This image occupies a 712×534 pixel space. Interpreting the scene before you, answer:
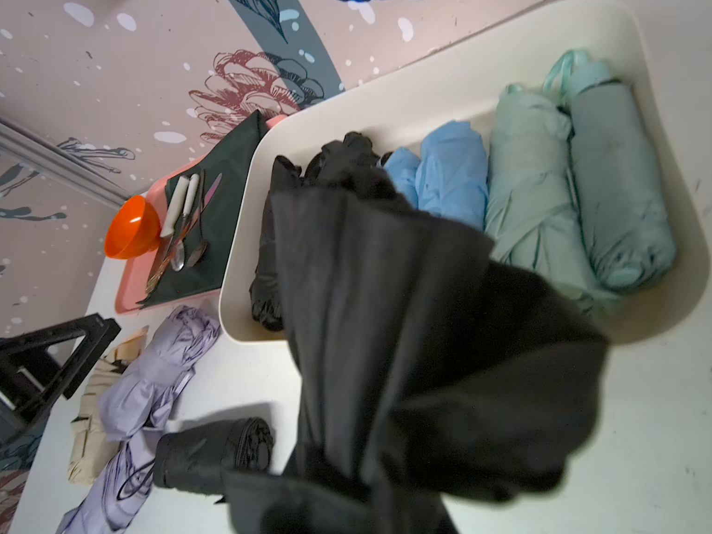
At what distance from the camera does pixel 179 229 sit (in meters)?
0.54

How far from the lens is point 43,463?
51.9cm

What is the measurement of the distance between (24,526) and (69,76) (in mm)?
680

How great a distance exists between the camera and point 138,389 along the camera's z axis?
0.38m

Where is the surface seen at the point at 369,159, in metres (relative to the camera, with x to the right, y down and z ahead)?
(0.014, -0.103, 0.325)

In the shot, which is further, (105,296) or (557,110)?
(105,296)

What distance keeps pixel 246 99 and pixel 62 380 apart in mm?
460

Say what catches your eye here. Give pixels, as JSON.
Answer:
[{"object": "black folded fabric umbrella", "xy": [386, 306]}]

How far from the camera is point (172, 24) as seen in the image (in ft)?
1.45

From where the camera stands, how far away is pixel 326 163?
0.33m

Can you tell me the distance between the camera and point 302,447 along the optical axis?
0.07 m

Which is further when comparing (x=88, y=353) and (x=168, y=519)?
(x=168, y=519)

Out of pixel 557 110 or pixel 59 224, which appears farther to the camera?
pixel 59 224

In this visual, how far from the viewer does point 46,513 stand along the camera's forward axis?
469 millimetres

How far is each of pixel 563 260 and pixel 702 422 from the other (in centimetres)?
12.1

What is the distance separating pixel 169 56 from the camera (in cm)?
48.1

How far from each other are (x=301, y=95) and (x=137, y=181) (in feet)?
1.58

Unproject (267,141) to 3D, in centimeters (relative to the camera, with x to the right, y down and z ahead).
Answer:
(-11.0, -14.6, 38.7)
